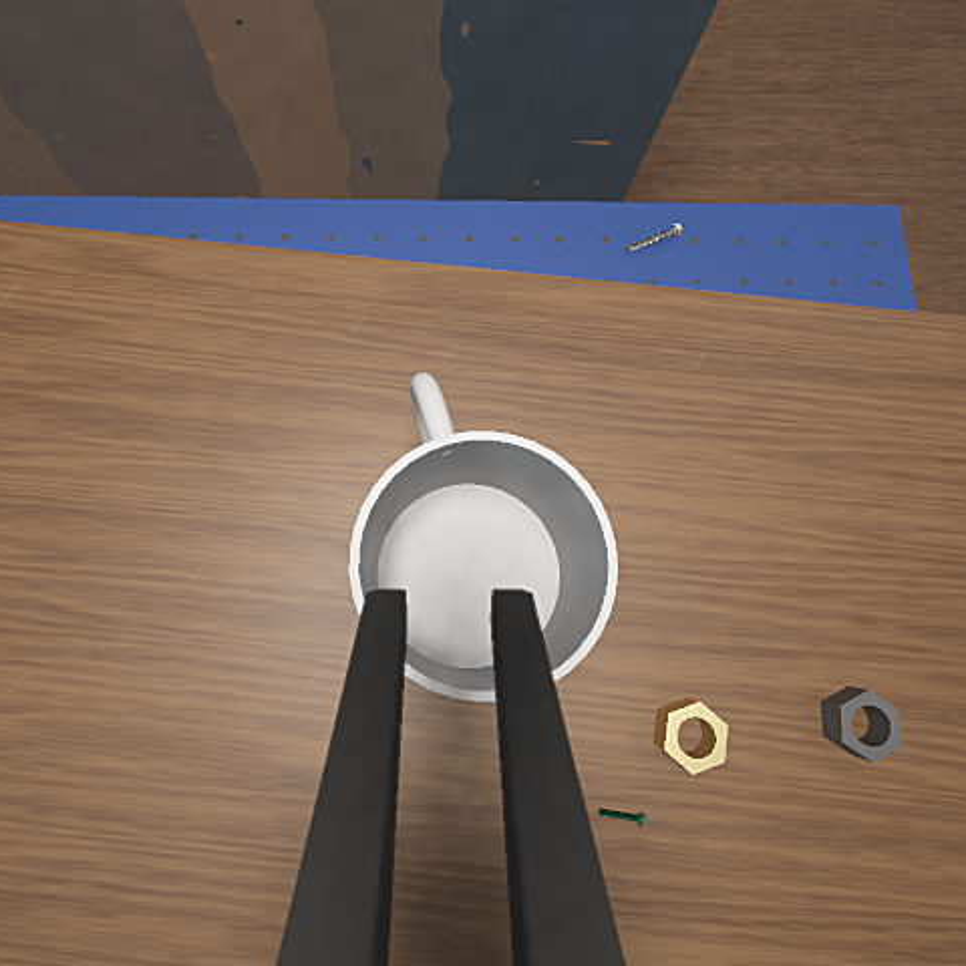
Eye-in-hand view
The bolt seen at <673, 232> vs. the nut seen at <707, 743> — which is nearer the gripper?
[A] the nut [B] the bolt
=> [A] the nut
State the lateral offset of the mug seen at <479, 546> with respect to the gripper tips. [metres]
=> right 0.015 m
Identify the one nearer the gripper fingertips: the bolt seen at <624, 816> or the spot at pixel <628, 214>.
[A] the bolt seen at <624, 816> [B] the spot at pixel <628, 214>
=> [A] the bolt seen at <624, 816>
